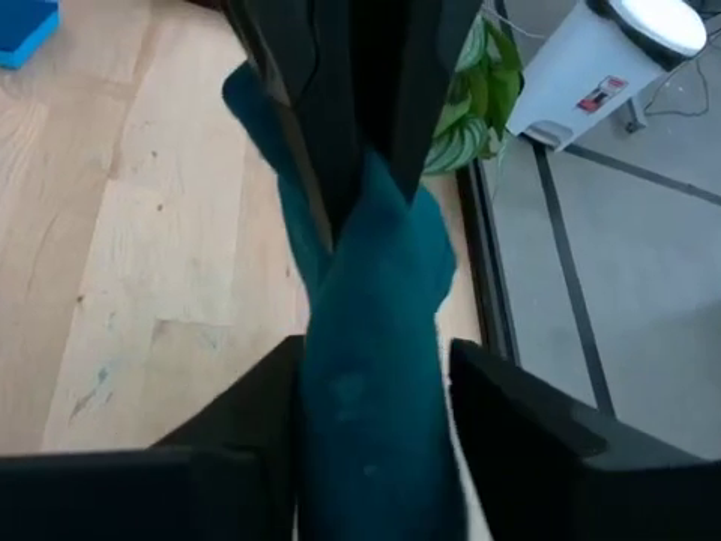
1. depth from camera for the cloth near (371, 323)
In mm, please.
Relative to the camera, the cloth near (371, 323) sits at a depth of 78 millimeters.
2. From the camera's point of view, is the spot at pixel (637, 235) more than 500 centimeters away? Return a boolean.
false
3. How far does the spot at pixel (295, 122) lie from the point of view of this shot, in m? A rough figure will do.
The spot at pixel (295, 122) appears at a camera distance of 0.08 meters.
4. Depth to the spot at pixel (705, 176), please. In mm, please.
In camera coordinates, the spot at pixel (705, 176) has a depth of 2706 millimeters.
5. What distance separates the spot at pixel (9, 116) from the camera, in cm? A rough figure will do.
The z-distance from the camera to the spot at pixel (9, 116) is 32 centimeters.
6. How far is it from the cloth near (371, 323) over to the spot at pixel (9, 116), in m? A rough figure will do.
The distance of the cloth near (371, 323) from the spot at pixel (9, 116) is about 0.36 meters.
